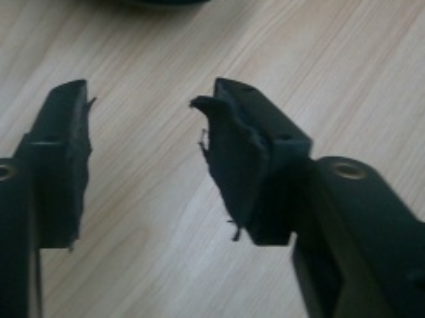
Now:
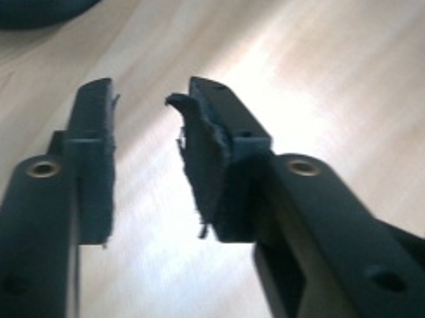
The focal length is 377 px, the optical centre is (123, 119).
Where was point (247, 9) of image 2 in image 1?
out of view
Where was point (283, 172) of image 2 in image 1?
on the gripper
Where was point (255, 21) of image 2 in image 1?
out of view
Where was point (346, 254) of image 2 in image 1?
on the gripper
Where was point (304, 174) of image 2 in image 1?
on the gripper
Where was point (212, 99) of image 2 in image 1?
on the gripper
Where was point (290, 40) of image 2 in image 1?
out of view
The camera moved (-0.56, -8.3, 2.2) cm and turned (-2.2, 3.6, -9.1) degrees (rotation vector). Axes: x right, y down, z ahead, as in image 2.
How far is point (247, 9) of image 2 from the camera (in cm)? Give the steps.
In image 1: out of view, so can't triangulate
Depth by eye ≈ 17.8 cm
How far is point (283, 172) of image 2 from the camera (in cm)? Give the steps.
In image 1: it moves with the camera, so can't triangulate
Depth by eye ≈ 7.4 cm
